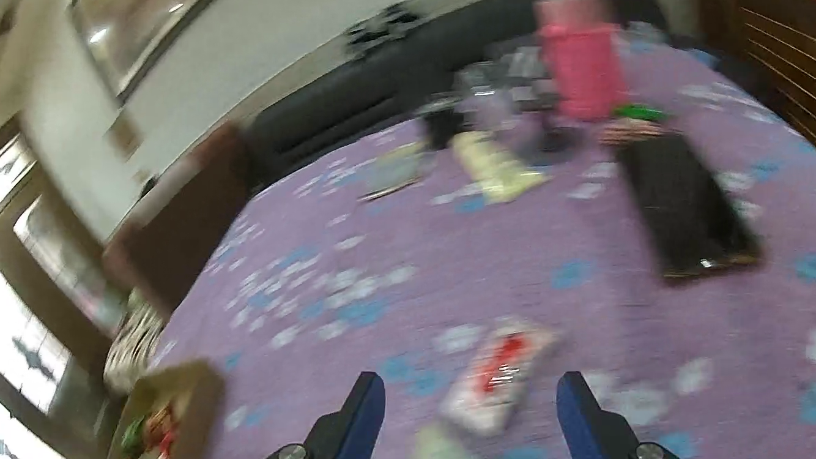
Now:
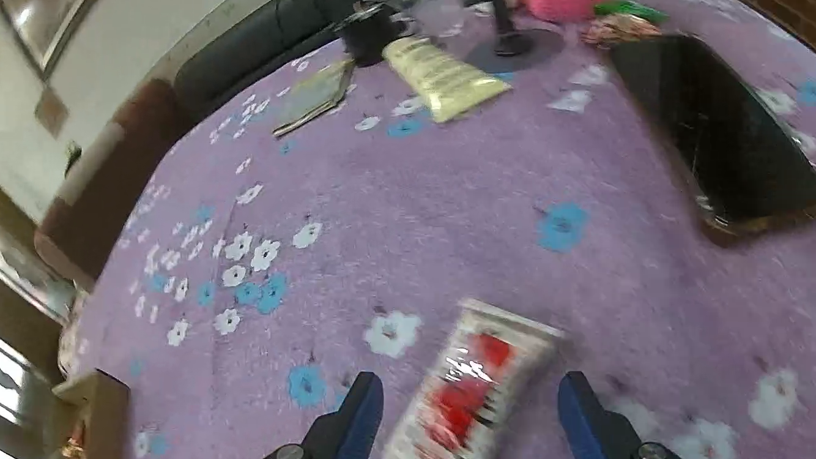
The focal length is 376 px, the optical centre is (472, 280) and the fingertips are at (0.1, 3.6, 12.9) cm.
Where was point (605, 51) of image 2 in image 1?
[614, 149]
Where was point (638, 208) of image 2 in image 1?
[621, 262]
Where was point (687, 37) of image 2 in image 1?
[675, 134]
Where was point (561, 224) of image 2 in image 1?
[569, 274]
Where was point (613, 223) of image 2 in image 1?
[603, 273]
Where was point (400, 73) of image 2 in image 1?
[464, 161]
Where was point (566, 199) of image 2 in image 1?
[574, 257]
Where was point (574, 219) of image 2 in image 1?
[578, 270]
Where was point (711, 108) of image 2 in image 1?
[679, 191]
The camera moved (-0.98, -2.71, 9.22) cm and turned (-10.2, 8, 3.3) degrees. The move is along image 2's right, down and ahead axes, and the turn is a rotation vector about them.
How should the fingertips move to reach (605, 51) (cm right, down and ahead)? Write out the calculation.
Match in image 1: (614, 149)
Lens distortion: too large to triangulate
Estimated depth ≈ 20.2 cm
Right of the camera ≈ 8.7 cm
Down from the camera ≈ -15.0 cm
From the fingertips = (right, down, depth) - fingertips = (8.7, -15.0, 20.2) - (0.1, 3.6, 12.9) = (8.6, -18.6, 7.3) cm
Between the fingers? no
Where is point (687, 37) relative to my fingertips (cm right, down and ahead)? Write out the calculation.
Match in image 1: (675, 134)
Lens distortion: too large to triangulate
Estimated depth ≈ 18.4 cm
Right of the camera ≈ 14.6 cm
Down from the camera ≈ -16.5 cm
From the fingertips = (right, down, depth) - fingertips = (14.6, -16.5, 18.4) - (0.1, 3.6, 12.9) = (14.5, -20.1, 5.5) cm
Between the fingers? no
